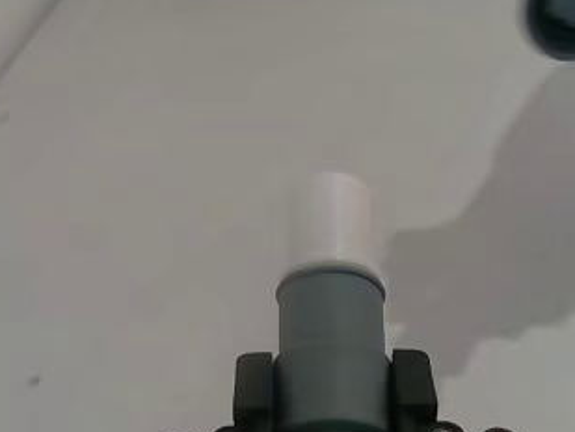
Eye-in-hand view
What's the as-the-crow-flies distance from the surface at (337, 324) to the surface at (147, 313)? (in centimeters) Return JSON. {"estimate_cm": 24.0}
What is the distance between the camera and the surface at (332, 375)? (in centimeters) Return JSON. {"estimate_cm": 15.1}
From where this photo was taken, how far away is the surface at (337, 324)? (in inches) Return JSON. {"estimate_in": 6.2}
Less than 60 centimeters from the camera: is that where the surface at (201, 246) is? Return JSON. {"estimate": true}
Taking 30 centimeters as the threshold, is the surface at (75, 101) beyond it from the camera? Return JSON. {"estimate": true}
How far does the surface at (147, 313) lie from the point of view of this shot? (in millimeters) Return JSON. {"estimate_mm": 382}
